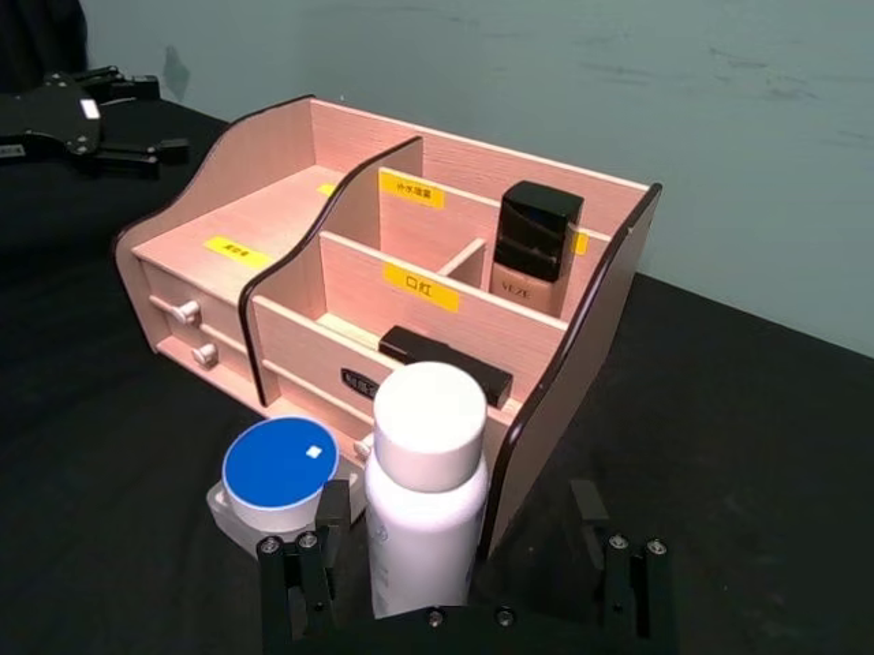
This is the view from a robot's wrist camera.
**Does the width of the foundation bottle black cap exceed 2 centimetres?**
yes

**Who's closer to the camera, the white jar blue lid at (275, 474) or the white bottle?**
the white bottle

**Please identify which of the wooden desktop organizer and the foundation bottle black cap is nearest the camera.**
the foundation bottle black cap

